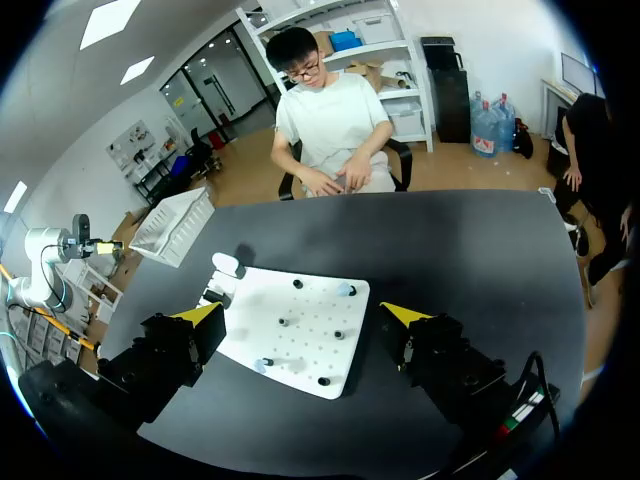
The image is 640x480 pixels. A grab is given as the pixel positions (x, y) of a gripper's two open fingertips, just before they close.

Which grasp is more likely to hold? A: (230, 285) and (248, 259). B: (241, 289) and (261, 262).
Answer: A

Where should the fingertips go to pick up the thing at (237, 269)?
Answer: [[219, 285], [241, 253]]

